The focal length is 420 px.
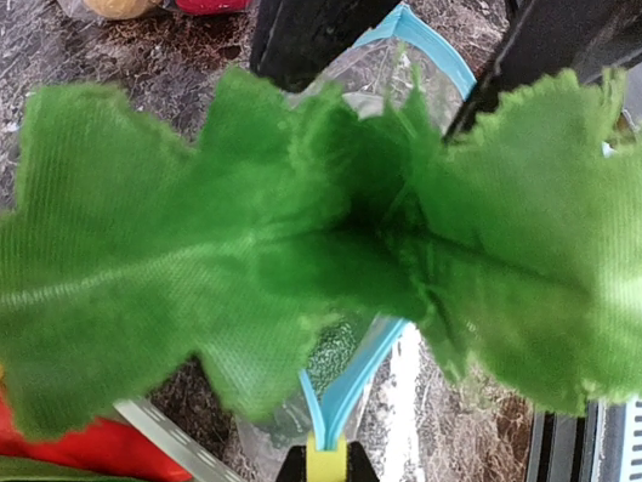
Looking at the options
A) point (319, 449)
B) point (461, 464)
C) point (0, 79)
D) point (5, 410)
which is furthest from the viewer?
point (0, 79)

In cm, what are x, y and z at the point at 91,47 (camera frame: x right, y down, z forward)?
(-17.6, -14.8, 26.3)

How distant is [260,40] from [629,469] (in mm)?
335

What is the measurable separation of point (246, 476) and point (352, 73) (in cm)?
26.5

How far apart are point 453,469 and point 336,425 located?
16.6 centimetres

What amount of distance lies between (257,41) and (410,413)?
0.20 metres

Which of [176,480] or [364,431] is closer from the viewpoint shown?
[176,480]

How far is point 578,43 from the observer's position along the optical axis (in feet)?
0.12

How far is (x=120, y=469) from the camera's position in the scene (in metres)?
0.15

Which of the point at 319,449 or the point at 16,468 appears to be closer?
the point at 319,449

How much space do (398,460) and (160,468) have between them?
0.12 metres

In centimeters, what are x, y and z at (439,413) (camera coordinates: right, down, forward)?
(6.6, 9.5, 21.0)

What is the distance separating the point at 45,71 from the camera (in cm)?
25.0

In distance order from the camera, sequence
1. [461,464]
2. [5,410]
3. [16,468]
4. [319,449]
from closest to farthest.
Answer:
[319,449] → [16,468] → [5,410] → [461,464]

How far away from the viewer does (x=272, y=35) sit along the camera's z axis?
0.06 m

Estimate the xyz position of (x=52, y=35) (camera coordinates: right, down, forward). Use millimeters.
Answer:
(-220, -168, 263)

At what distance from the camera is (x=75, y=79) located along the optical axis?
0.25 meters

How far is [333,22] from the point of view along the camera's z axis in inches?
2.85

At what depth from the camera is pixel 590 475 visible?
0.20 metres

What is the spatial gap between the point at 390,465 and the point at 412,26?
0.21 metres

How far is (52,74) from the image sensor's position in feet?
0.82

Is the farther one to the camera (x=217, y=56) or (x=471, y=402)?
(x=217, y=56)

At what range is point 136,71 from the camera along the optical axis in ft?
0.85
